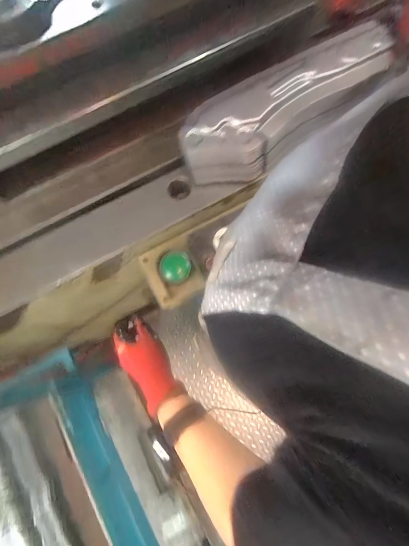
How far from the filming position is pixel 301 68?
0.552 m

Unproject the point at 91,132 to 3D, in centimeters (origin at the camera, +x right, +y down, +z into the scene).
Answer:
(-22.5, -27.8, 56.1)

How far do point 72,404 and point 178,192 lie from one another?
0.820 m

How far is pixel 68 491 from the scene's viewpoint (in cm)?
85.7

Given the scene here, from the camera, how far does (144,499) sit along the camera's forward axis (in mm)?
1385

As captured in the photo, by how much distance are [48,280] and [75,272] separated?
2.29 inches

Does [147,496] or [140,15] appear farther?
[147,496]

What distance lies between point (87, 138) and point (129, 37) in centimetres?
18.9

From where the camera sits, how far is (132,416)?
143.5cm

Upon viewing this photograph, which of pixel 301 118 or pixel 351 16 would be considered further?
pixel 351 16

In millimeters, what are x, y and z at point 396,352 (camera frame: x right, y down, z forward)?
(81, 33, 116)

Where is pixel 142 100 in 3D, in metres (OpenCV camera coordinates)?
(-0.120, -0.333, 0.549)

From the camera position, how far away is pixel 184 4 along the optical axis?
49.5 centimetres

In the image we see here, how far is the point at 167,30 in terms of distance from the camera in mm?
519

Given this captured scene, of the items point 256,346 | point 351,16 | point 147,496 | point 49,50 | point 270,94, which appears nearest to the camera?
point 256,346

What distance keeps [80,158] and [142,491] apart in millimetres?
1577

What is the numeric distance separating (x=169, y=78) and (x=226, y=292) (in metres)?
0.497

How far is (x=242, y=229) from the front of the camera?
0.280m

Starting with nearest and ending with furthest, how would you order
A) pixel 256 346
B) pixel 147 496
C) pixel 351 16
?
pixel 256 346, pixel 351 16, pixel 147 496

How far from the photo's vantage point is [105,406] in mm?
1379

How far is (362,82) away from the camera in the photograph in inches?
21.92

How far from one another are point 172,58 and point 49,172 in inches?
13.45

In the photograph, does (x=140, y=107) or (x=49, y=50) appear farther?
(x=140, y=107)
